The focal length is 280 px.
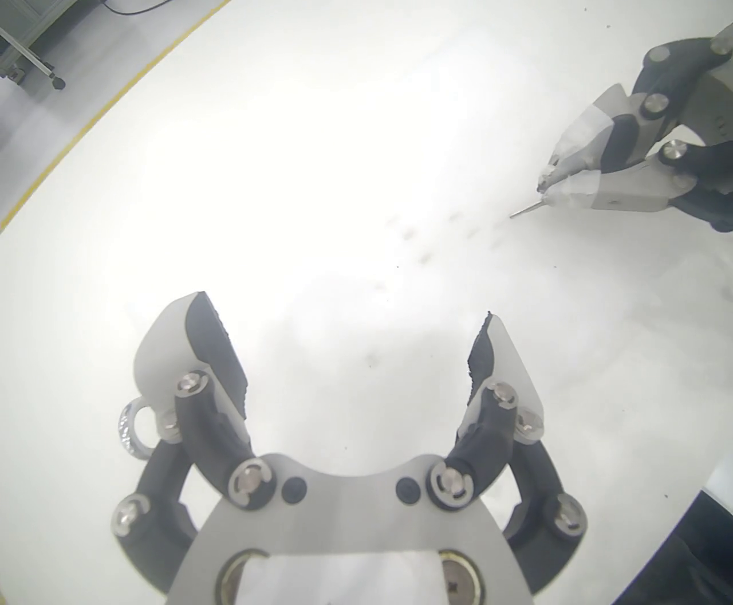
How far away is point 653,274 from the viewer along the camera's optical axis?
0.895ft

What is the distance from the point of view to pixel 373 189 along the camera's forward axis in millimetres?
350

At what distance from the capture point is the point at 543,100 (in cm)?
34.9

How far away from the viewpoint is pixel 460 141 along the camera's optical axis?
1.154ft

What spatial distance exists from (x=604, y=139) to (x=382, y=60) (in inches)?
16.91

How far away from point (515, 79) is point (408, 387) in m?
0.45

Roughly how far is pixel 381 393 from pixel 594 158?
0.779 ft

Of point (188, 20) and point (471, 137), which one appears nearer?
point (471, 137)

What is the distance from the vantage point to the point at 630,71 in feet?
1.11

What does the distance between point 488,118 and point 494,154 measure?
63 mm

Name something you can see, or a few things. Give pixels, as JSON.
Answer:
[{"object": "thin silvery key", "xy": [526, 209]}]

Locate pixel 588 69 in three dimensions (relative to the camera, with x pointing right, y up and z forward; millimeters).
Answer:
(335, 334, 352)

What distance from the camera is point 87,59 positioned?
1518 millimetres

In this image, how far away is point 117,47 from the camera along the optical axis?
1.48 meters

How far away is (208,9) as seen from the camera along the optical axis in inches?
54.64

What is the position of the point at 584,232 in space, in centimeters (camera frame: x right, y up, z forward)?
(26.0, 7.9, 29.8)
